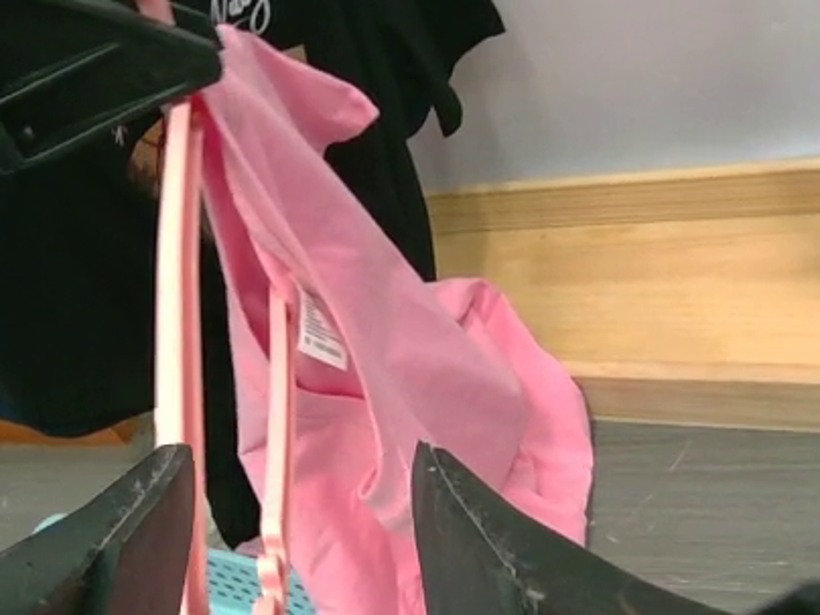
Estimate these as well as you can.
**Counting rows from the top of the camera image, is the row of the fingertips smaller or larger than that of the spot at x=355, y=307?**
larger

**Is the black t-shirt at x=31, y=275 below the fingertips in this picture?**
no

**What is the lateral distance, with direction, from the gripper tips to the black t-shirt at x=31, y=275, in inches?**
6.4 inches to the left

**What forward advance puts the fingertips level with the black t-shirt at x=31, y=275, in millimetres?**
258 millimetres

